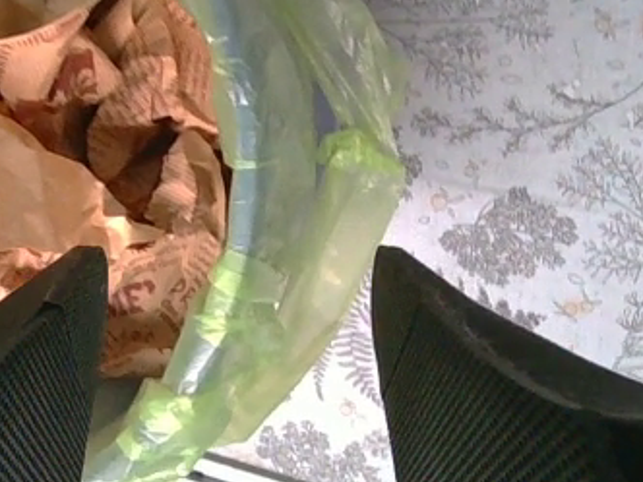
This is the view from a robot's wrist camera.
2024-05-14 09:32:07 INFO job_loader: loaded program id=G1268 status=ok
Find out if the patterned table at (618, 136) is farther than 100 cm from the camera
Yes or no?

No

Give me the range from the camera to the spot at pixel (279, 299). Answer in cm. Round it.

23 cm

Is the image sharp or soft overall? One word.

Soft

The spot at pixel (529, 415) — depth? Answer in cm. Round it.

7 cm

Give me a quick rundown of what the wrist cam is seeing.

The camera looks down at a container lined with a translucent green plastic bag, with crumpled brown printed paper inside. It sits on a pale surface with a grey plant and flower print. Two dark ribbed gripper fingers show at the lower left and lower right.

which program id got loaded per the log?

G1268

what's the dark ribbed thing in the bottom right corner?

A gripper finger

